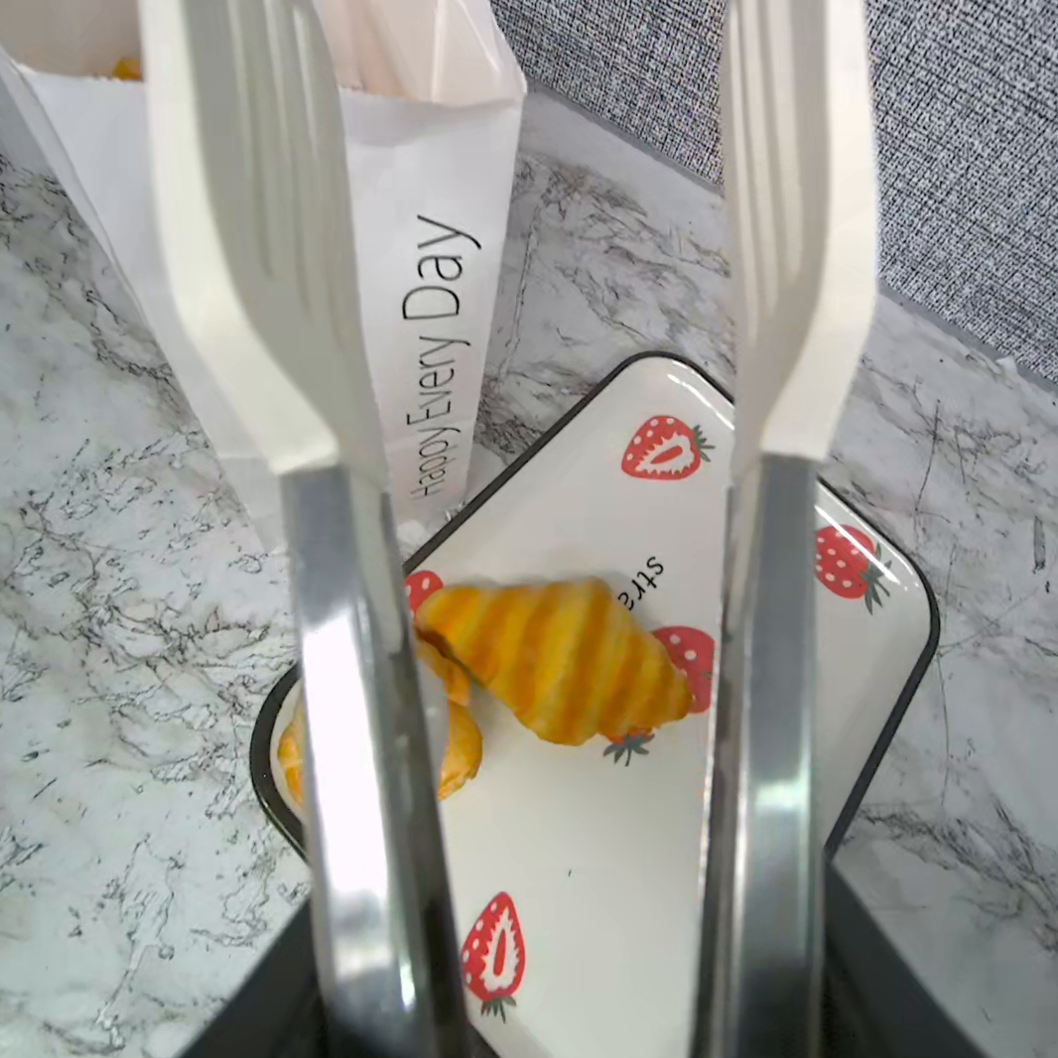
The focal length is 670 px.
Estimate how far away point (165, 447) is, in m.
0.391
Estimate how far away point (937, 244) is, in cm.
57.2
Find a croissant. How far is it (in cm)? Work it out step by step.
Location: (553, 644)
Endpoints: (510, 710), (612, 592)
Size in pixels = √((612 − 510)² + (710 − 592)²) = 156 px
Real size ≈ 7.7 cm
Distance from the camera = focal length × real size / size in pixels = 670 × 7.7 / 156 = 33.1 cm
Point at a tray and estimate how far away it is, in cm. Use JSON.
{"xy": [573, 827], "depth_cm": 34.7}
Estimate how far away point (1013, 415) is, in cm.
55.9
